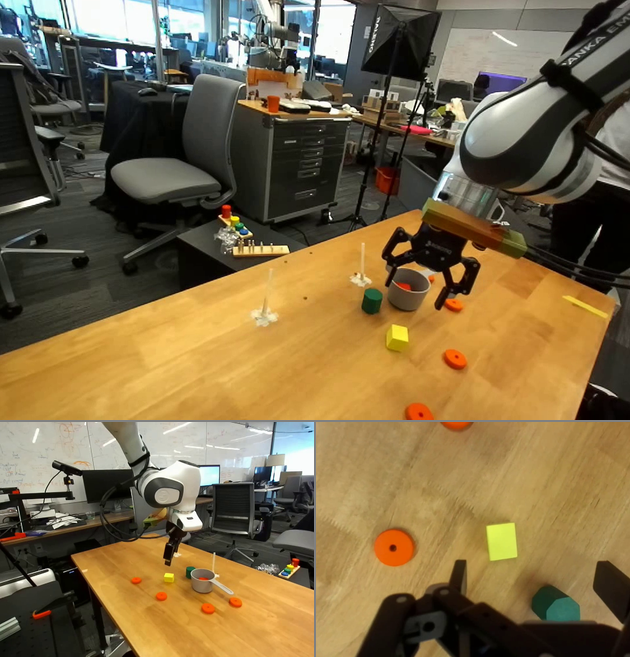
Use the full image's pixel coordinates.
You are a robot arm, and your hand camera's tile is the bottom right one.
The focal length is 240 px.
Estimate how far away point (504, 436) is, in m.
0.25
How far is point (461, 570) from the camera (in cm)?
13.8
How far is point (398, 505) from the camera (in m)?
0.24
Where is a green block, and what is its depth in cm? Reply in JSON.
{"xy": [556, 605], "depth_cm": 23.8}
